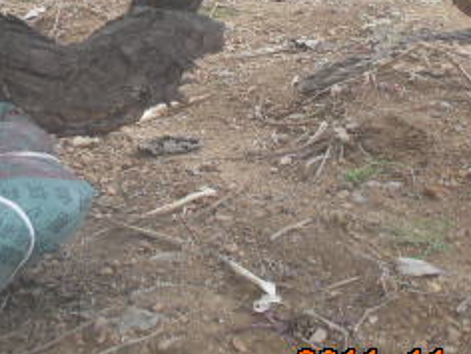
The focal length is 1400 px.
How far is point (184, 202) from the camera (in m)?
1.896
